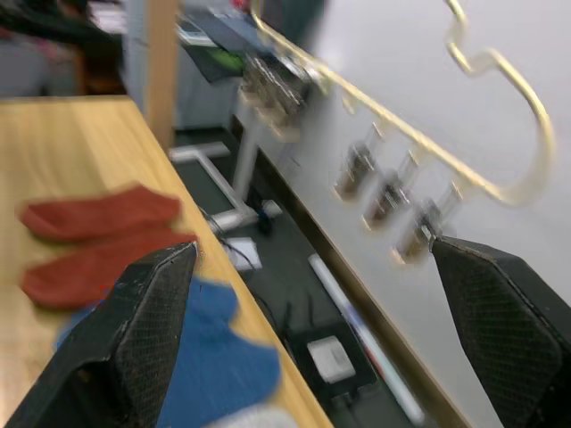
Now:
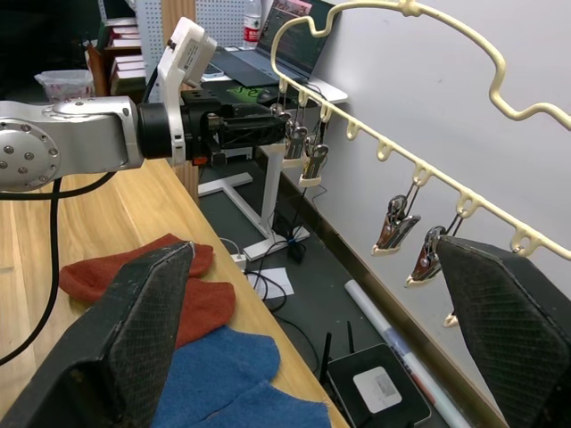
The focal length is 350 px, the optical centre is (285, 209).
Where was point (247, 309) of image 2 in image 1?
[211, 260]
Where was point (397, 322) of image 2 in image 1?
[355, 298]
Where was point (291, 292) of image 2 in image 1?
[259, 265]
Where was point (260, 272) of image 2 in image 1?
[229, 241]
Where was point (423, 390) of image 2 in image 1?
[373, 362]
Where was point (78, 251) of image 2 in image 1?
[40, 189]
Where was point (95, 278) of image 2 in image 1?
[58, 217]
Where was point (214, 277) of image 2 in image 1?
[181, 227]
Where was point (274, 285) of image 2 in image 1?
[242, 257]
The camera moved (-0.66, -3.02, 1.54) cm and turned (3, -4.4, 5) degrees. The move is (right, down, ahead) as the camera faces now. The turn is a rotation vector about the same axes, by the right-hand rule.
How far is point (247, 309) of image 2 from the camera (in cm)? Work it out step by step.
In image 1: (211, 260)
Lens distortion: small
Corrected for the turn = (211, 260) rotated by (-3, 4.4, -5) degrees = (244, 283)
Parallax in y = 283 - 309 = -26 px
Pixels from centre = 283 - 209 = 74 px
Depth = (focal length * move down - pixels from centre * move ahead) / parallax = (350 * (-3.02) - 74 * 1.54) / (-26) = (-1057 - 113.96) / (-26) = -1170.96 / (-26) = 45.0 cm
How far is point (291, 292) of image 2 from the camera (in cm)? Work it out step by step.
In image 1: (259, 265)
Lens distortion: small
Corrected for the turn = (259, 265) rotated by (-3, 4.4, -5) degrees = (292, 285)
Parallax in y = 285 - 292 = -7 px, too small to triangulate
Depth ~ 123.4 cm
